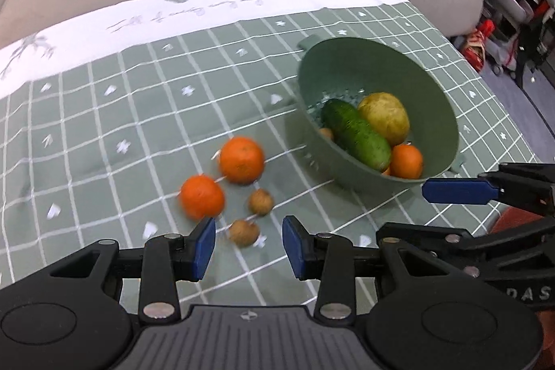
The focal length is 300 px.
(1) Which horizontal direction in the camera image points from the cucumber toward the small round tan fruit located at (x=243, y=232): left or right?
Solution: left
(2) If the image is covered over from the top downward, is the cucumber hidden before the small round tan fruit located at (x=243, y=232)?
Solution: yes
(3) As the camera sees it, on which side, right or left, is the small round tan fruit located at (x=243, y=232) free to be touched without a sideways swipe also catching the cucumber?
Solution: left
(4) Going from the bottom of the image toward the top, which do you get to later: the small round tan fruit located at (x=243, y=232) or the cucumber?
Solution: the cucumber
